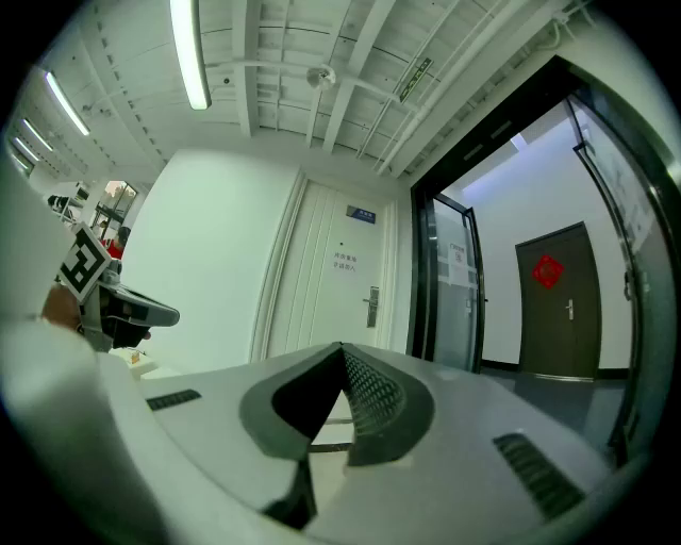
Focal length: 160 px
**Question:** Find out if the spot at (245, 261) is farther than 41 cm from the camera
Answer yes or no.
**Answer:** yes

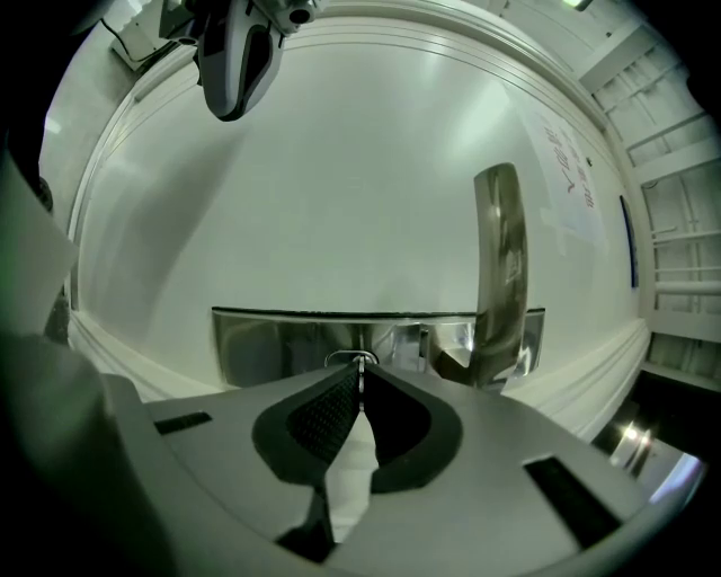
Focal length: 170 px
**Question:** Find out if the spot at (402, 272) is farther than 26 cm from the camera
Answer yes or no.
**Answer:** no

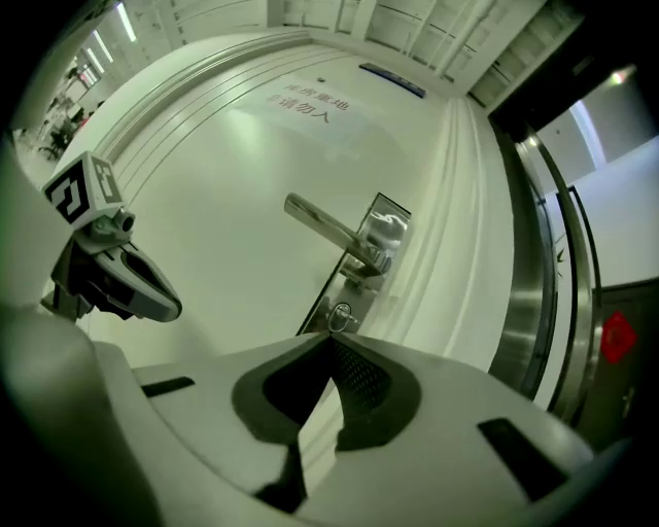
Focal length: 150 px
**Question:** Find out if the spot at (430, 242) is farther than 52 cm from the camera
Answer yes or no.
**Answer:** no

